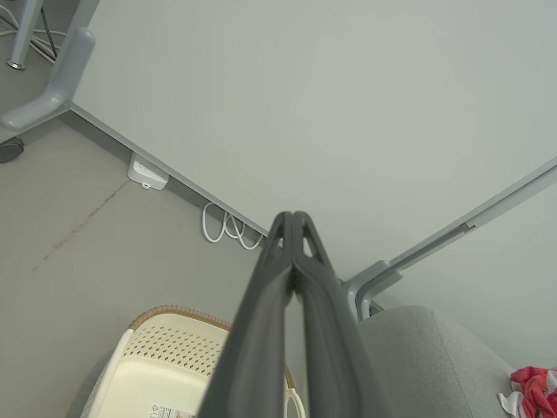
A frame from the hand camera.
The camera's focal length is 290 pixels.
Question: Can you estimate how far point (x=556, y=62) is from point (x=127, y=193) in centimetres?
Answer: approximately 98.5 centimeters

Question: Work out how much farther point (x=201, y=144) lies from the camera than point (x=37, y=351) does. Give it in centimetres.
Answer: approximately 26.3 centimeters

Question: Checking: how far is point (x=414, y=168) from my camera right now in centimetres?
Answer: approximately 68.3 centimeters

